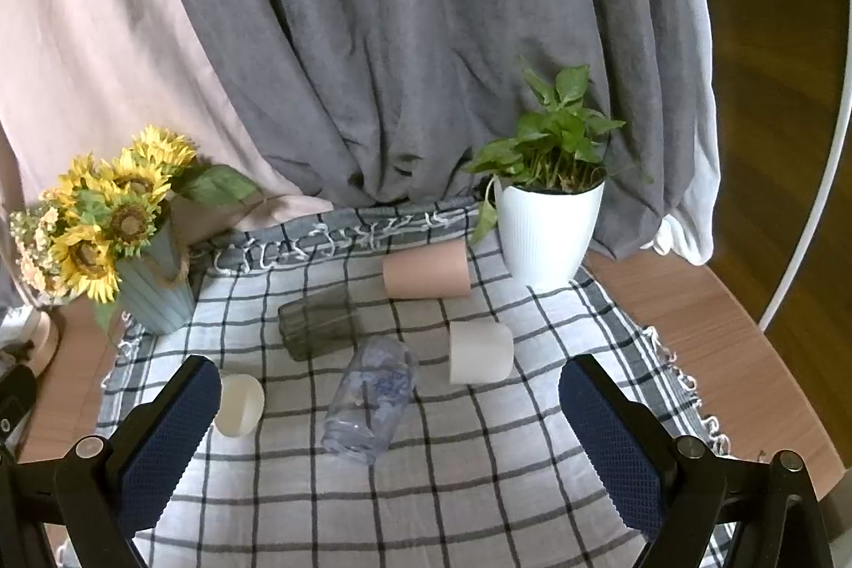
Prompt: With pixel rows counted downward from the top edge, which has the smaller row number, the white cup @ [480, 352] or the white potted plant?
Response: the white potted plant

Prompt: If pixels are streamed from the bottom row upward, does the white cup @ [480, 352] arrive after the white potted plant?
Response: no

